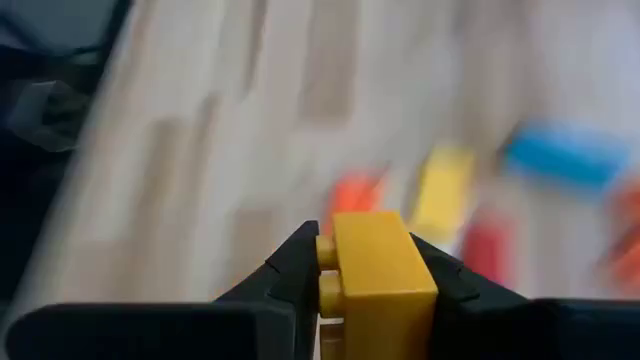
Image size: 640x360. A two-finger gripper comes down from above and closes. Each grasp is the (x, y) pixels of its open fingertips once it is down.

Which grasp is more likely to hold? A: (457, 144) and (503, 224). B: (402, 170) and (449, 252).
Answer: B

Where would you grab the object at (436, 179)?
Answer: [[396, 197], [465, 216]]

